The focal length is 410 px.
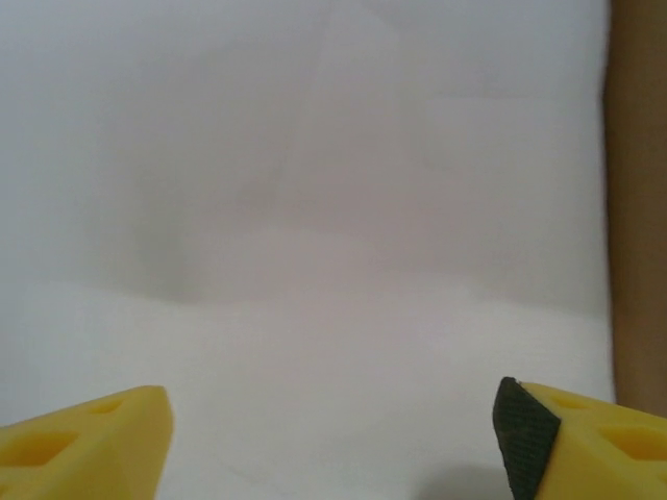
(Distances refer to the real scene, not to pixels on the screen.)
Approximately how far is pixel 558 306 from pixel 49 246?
0.16 m

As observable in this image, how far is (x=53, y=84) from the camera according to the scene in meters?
0.11

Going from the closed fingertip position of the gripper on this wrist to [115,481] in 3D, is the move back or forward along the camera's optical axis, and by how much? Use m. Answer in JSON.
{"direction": "back", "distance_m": 0.022}

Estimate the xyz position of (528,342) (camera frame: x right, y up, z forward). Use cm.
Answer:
(6.5, -3.0, 13.3)

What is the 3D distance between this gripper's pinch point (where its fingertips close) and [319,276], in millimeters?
36

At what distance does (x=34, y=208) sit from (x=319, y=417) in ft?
0.34

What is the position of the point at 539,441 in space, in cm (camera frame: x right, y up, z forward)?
(3.9, -3.5, 7.6)

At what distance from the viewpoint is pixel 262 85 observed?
111mm

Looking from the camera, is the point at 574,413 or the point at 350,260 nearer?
the point at 574,413

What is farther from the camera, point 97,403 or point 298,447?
point 298,447

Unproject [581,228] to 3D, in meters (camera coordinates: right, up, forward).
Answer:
(0.080, 0.007, 0.128)

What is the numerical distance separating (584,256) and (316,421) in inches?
3.87

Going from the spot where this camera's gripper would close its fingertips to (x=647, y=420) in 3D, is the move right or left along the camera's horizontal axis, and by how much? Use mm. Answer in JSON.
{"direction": "right", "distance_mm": 54}

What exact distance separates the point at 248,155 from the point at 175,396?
0.07m

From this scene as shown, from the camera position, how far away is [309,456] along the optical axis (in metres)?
0.12

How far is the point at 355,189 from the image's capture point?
11.2cm

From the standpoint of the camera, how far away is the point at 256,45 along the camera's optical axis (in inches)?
4.32

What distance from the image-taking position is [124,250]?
11.8cm

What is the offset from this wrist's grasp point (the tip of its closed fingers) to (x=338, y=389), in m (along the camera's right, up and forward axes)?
(0.001, -0.004, 0.024)

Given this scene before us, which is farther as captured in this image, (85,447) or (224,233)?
(224,233)

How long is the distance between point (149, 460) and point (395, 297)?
0.231 ft

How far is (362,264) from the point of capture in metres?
0.11

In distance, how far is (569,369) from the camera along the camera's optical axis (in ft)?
0.45

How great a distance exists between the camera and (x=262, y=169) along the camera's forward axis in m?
0.11

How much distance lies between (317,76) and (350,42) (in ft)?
0.04
